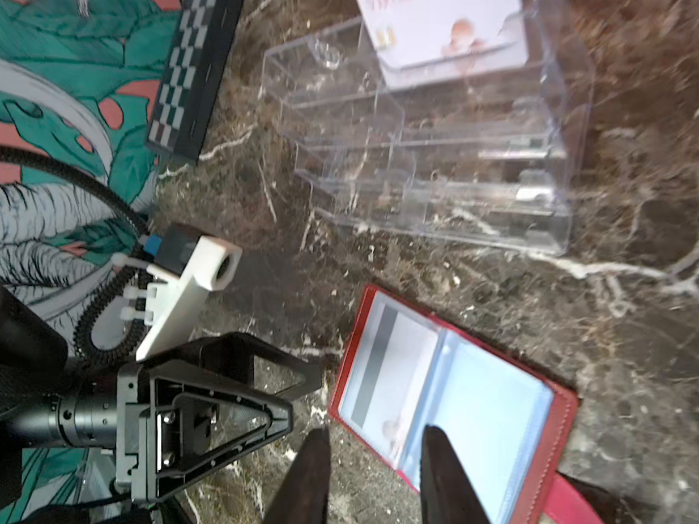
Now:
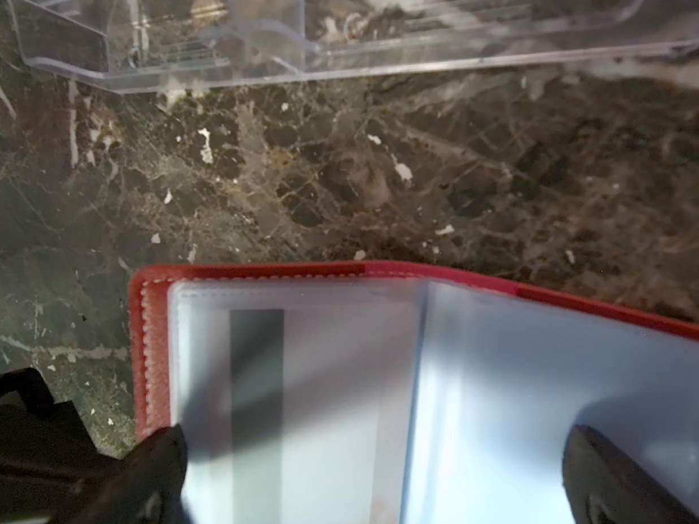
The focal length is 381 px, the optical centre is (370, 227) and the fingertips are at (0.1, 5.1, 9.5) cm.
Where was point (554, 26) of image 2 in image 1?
[517, 237]
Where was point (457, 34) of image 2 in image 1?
[483, 231]
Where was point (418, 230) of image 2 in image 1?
[459, 306]
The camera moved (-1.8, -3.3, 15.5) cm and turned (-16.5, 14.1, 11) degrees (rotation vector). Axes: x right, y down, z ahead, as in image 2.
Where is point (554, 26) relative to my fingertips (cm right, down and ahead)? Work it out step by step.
Match in image 1: (517, 237)
Lens distortion: small
Corrected for the turn = (517, 237) rotated by (16.5, -14.1, -11) degrees = (409, 109)
Parallax in x = 409 − 554 = -145 px
Pixels from centre = 409 − 370 = 39 px
Depth = (focal length × move right − pixels from centre × move ahead) ÷ parallax = (381 × (-1.8) − 39 × 15.5) ÷ (-145) = (-685.8 − 604.5) ÷ (-145) = -1290.3 ÷ (-145) = 8.9 cm
Right of the camera ≈ 4.3 cm
Down from the camera ≈ -4.4 cm
From the fingertips = (right, down, depth) − fingertips = (4.3, -4.4, 8.9) − (0.1, 5.1, 9.5) = (4.2, -9.5, -0.6) cm
If I closed now, would that point be between the fingertips? no
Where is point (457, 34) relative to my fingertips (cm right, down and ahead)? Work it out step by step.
Match in image 1: (483, 231)
Lens distortion: small
Corrected for the turn = (483, 231) rotated by (16.5, -14.1, -11) degrees = (377, 108)
Parallax in x = 377 − 457 = -80 px
Pixels from centre = 377 − 370 = 7 px
Depth = (focal length × move right − pixels from centre × move ahead) ÷ parallax = (381 × (-1.8) − 7 × 15.5) ÷ (-80) = (-685.8 − 108.5) ÷ (-80) = -794.3 ÷ (-80) = 9.9 cm
Right of the camera ≈ 2.3 cm
Down from the camera ≈ -4.7 cm
From the fingertips = (right, down, depth) − fingertips = (2.3, -4.7, 9.9) − (0.1, 5.1, 9.5) = (2.2, -9.8, 0.4) cm
If I closed now, would that point be between the fingertips? no
